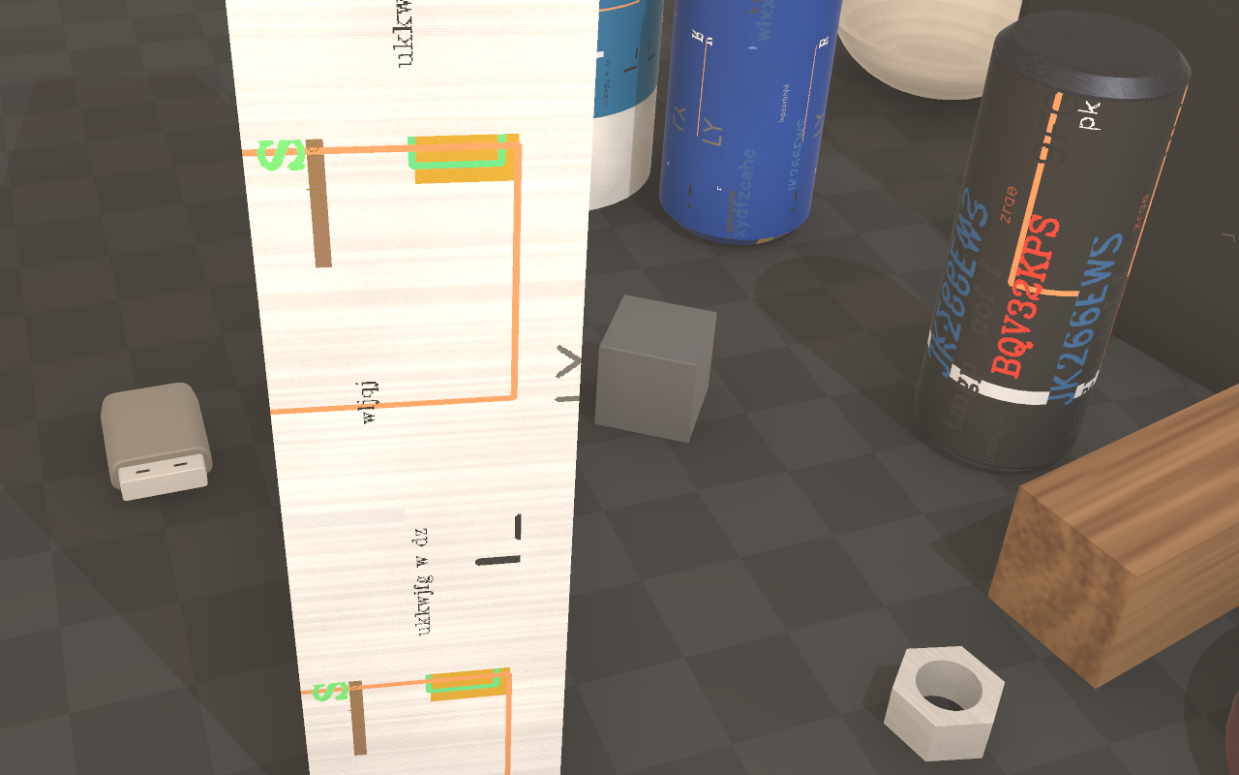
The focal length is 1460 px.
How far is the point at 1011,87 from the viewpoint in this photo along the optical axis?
39.4cm

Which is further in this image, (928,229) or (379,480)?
(928,229)

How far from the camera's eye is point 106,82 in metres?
0.64

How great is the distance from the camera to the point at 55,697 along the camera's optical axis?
36.7 cm

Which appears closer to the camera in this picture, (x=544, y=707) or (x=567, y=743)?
(x=544, y=707)

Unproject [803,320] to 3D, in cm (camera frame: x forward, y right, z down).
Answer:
(52.3, 6.6, -2.4)

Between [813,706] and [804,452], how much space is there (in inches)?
4.12

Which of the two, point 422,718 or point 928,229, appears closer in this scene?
point 422,718

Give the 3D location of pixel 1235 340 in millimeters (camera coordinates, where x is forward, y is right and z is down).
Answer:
(488, 206, -16)

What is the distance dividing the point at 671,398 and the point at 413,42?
0.24 metres

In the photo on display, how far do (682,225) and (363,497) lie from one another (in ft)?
0.98

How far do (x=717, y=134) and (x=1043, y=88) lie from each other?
164 millimetres

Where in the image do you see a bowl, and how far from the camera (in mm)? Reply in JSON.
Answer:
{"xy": [927, 40], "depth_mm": 718}

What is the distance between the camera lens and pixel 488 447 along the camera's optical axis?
0.920 feet

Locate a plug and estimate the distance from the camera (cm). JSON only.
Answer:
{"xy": [155, 441], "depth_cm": 43.0}

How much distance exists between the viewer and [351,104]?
23.3cm

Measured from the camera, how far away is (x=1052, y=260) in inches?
16.13

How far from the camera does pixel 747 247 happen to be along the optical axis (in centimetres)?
56.1

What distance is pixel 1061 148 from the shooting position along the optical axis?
0.39 m
